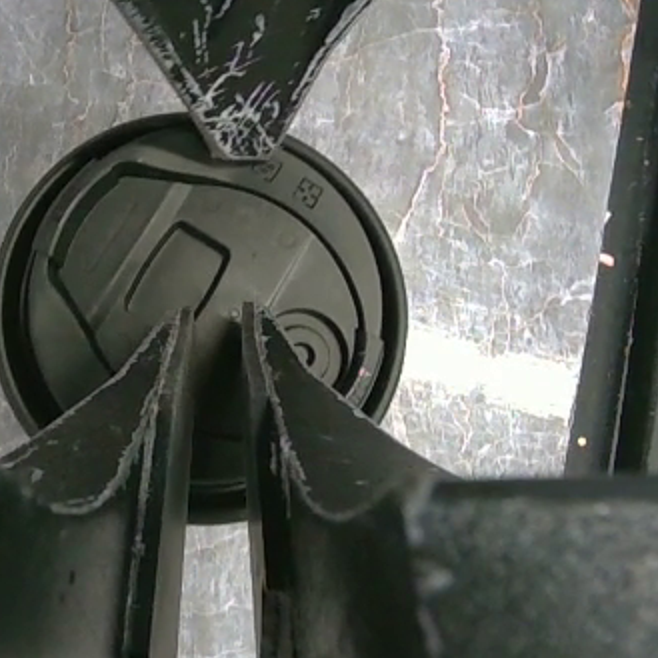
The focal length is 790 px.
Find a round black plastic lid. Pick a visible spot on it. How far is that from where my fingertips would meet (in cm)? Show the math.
Where the fingertips would meet: at (216, 327), depth ≈ 14.9 cm
Round black plastic lid: at (141, 231), depth ≈ 15.4 cm
Ahead = object depth - fingertip depth = 15.4 - 14.9 = 0.5 cm
Right of the fingertips ≈ -1.5 cm
Down from the fingertips ≈ -1.8 cm
Straight-line distance = √(ahead² + right² + down²) = √(0.5² + (-1.5)² + (-1.8)²) = 2.4 cm
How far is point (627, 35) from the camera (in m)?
0.301
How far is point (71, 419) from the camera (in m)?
0.093
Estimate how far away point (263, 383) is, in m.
0.104
